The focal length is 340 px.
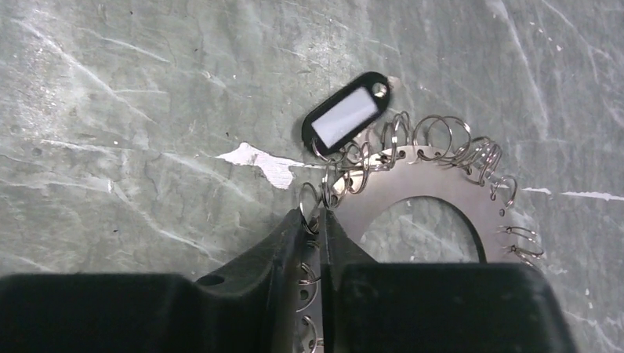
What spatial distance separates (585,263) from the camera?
0.763 ft

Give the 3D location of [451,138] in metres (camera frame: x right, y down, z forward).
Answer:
(0.079, -0.022, 0.190)

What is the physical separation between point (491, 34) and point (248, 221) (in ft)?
0.60

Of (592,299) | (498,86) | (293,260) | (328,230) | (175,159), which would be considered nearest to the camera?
(293,260)

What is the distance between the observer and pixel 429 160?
18.1 cm

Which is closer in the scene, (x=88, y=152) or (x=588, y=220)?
(x=88, y=152)

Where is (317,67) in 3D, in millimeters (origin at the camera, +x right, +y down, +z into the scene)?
(3, -52, 162)

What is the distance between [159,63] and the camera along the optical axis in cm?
13.7

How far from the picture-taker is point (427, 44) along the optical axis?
18.6 centimetres

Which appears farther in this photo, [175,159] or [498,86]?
[498,86]

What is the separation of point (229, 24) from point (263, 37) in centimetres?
1.5

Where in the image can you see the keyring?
[456, 188]

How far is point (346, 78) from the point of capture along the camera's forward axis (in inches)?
6.59

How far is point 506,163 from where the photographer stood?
0.21 m

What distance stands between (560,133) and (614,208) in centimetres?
8.3

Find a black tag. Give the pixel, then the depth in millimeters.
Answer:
[346,116], 160 millimeters

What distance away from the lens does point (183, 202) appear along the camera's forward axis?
0.14 metres

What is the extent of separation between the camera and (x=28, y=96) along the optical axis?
0.399ft

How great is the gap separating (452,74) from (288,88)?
10.0cm
